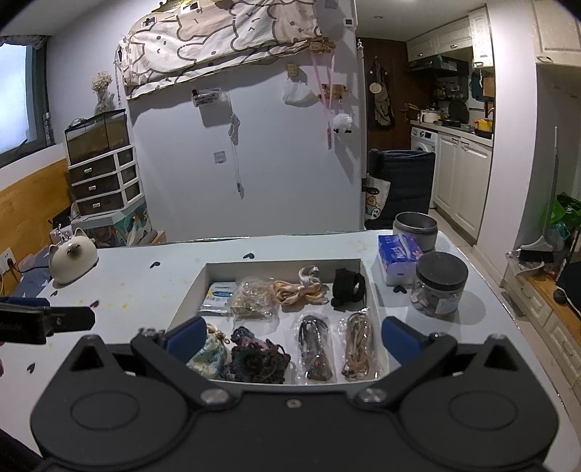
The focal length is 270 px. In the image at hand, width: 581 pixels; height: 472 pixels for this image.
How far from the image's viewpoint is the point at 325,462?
0.037m

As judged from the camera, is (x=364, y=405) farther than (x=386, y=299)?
No

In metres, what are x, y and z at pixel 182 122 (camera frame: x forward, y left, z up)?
(1.135, 0.561, 0.637)

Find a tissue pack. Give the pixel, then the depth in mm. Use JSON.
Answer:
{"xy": [398, 258], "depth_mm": 501}

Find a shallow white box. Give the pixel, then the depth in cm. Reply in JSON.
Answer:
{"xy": [192, 293], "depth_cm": 47.9}

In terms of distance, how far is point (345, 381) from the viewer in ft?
1.111

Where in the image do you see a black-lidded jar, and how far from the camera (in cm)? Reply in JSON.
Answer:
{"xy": [439, 283], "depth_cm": 39.6}

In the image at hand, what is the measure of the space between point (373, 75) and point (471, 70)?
48.59 inches

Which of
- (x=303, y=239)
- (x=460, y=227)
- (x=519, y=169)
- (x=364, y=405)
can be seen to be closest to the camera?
(x=364, y=405)

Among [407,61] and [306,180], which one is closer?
[306,180]

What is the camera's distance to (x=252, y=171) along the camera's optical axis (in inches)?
50.11

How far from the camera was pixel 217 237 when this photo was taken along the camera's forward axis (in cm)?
145.0

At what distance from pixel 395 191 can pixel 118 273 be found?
51.71 inches

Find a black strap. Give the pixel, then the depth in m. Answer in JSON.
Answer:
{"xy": [349, 285], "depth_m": 0.473}

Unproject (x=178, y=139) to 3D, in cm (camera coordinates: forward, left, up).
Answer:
(117.9, 59.0, 56.5)

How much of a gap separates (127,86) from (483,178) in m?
2.397

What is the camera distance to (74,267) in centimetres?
59.7

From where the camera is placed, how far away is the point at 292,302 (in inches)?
18.81

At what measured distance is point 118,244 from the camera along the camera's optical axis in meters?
1.100

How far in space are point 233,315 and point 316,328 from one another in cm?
16.4

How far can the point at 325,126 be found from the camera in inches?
45.23

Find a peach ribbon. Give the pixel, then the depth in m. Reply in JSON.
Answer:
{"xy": [300, 291], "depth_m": 0.491}

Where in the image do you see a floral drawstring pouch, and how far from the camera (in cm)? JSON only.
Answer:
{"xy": [211, 358], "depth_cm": 35.0}
